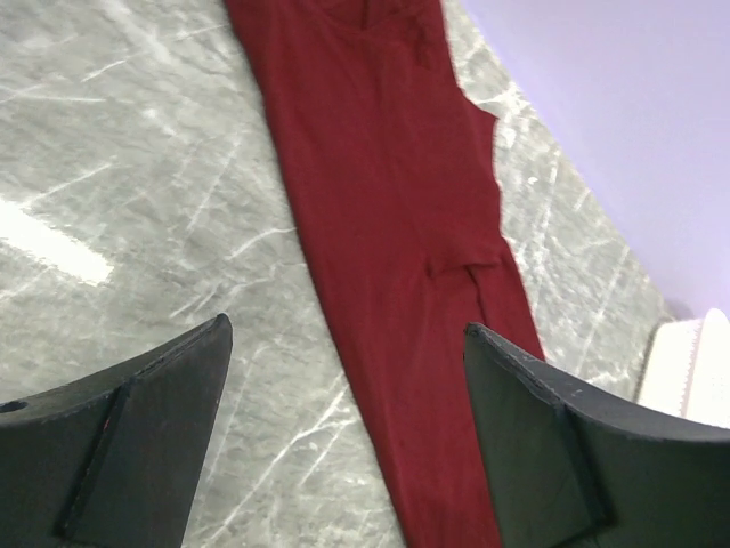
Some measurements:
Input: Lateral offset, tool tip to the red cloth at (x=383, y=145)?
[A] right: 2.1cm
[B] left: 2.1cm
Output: [A]
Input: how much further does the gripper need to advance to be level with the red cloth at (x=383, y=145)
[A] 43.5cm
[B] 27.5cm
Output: [B]
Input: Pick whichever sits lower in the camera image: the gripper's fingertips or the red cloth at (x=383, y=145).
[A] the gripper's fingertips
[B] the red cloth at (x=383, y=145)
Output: [A]
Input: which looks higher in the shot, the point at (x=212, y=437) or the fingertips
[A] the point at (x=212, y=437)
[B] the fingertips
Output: [B]
